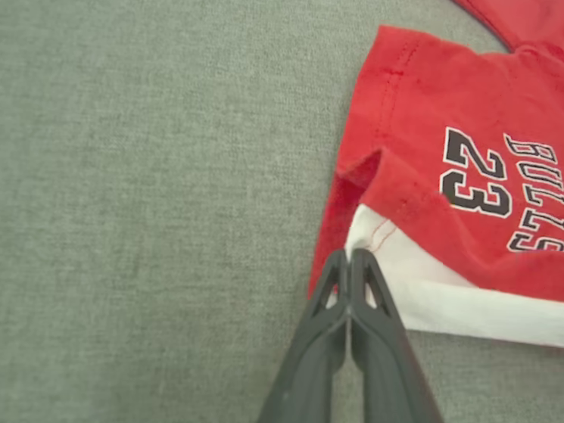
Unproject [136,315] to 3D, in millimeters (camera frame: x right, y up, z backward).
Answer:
(-39, -29, -108)

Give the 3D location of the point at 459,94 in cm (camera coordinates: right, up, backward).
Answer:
(7.8, 5.2, -15.6)

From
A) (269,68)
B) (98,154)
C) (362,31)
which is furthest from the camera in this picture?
(362,31)

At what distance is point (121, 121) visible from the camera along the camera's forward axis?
0.135m

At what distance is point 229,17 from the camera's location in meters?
0.169

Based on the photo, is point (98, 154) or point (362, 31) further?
point (362, 31)

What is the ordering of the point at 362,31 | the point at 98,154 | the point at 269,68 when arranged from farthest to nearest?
the point at 362,31 > the point at 269,68 > the point at 98,154

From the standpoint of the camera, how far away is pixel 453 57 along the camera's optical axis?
6.24 inches

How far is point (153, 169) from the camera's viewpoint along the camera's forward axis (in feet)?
0.419

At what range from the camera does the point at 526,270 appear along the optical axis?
0.119 metres

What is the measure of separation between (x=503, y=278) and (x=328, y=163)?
7.4 centimetres

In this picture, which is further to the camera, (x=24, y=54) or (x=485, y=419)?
(x=24, y=54)

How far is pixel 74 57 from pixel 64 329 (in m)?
0.098

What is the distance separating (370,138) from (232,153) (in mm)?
51

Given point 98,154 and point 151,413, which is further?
point 98,154

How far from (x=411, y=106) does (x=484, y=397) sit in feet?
0.365

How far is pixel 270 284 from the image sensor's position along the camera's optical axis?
0.376 ft

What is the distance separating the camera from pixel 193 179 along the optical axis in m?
0.127

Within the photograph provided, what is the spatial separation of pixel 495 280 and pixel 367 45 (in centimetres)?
12.0

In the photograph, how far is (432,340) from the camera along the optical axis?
0.112 meters

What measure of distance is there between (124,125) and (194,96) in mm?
26

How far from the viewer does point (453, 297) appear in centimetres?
10.7

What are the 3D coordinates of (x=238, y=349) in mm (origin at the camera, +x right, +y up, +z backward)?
(-12, -39, -107)
